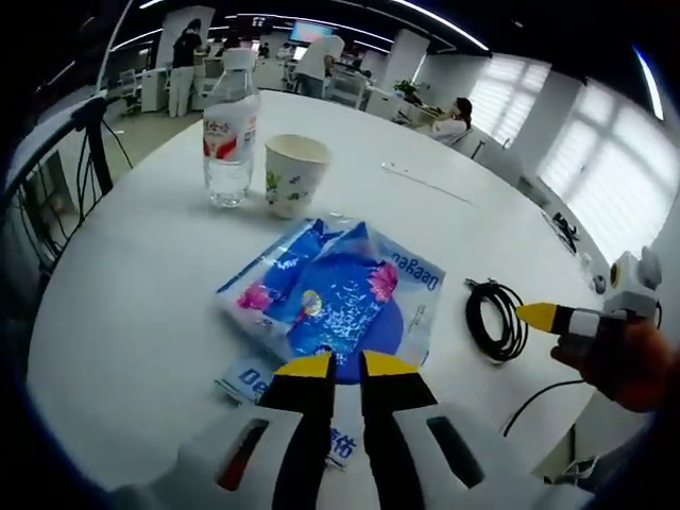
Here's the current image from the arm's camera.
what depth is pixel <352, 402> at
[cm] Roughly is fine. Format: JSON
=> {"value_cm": 14}
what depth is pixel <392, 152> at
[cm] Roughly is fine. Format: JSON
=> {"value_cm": 54}
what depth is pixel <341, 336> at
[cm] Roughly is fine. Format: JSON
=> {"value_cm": 16}
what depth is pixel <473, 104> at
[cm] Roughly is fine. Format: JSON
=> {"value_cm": 321}
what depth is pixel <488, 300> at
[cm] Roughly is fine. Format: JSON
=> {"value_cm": 27}
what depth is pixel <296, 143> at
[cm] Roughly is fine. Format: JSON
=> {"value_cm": 23}
